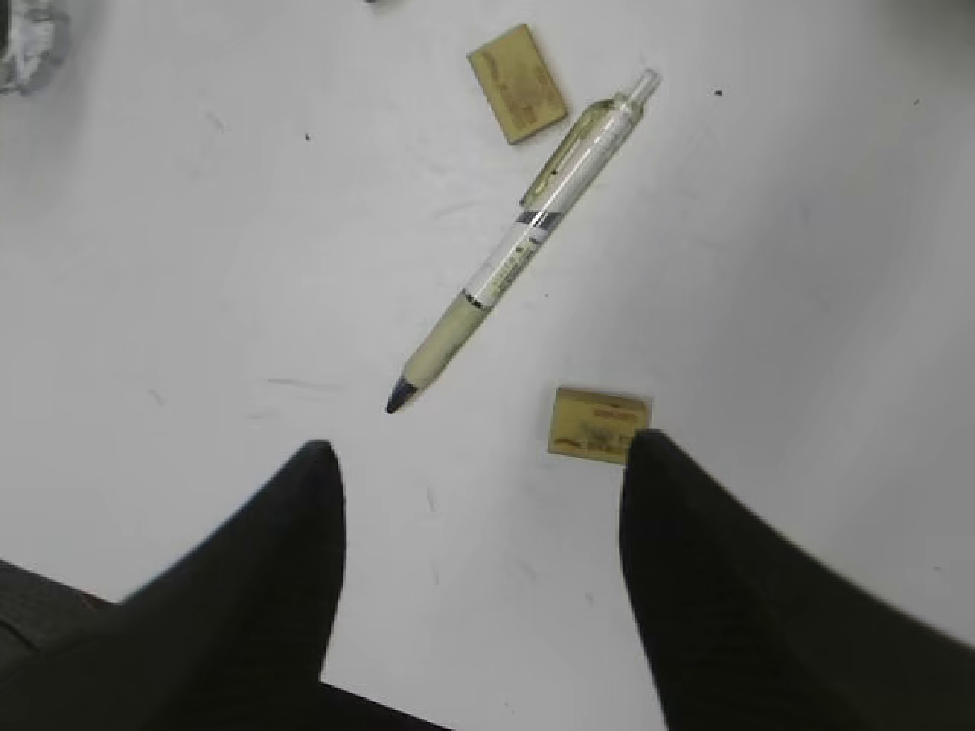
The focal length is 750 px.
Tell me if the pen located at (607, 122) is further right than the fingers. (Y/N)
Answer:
Y
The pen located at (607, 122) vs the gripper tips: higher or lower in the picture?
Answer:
higher
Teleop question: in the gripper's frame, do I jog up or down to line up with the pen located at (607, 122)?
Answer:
up
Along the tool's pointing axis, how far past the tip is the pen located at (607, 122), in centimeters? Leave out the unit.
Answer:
14.8
